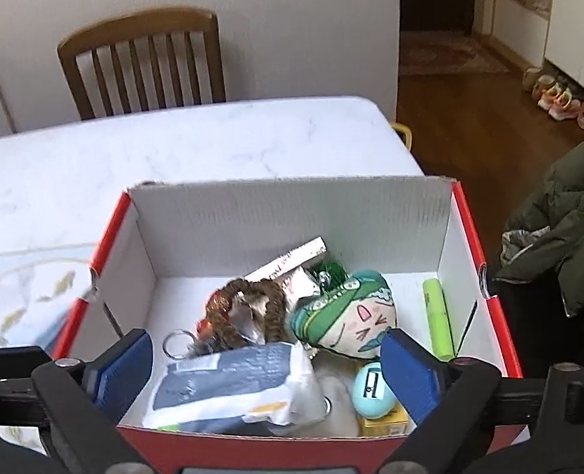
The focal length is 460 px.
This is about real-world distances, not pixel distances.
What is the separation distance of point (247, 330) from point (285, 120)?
0.41 m

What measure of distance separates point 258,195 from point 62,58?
954 mm

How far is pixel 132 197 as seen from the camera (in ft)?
1.26

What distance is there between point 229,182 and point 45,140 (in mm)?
519

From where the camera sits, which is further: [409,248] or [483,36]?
[483,36]

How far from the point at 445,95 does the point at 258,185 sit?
2312 millimetres

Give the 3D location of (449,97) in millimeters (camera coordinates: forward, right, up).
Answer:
(2357, 860, 759)

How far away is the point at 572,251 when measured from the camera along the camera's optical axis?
2.257 ft

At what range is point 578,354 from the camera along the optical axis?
66.5 cm

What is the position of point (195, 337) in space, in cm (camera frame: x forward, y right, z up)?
(37.2, -7.9, -8.3)

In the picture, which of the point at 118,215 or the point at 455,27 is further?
the point at 455,27

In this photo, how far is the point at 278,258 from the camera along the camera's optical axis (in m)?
0.39

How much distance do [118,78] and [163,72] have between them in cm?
15.0

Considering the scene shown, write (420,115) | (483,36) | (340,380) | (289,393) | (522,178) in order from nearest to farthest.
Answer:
(289,393), (340,380), (522,178), (420,115), (483,36)

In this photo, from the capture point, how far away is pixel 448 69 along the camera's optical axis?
257.0 centimetres

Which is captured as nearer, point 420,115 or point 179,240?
point 179,240

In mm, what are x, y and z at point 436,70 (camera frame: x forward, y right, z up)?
(2581, 872, 995)

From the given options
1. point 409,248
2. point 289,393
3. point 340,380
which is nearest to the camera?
point 289,393

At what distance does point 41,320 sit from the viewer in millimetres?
401

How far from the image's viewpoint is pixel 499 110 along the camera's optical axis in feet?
7.18

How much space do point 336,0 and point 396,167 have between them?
2.701 feet

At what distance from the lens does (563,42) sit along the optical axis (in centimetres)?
201.3

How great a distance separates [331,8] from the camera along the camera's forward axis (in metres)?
1.17
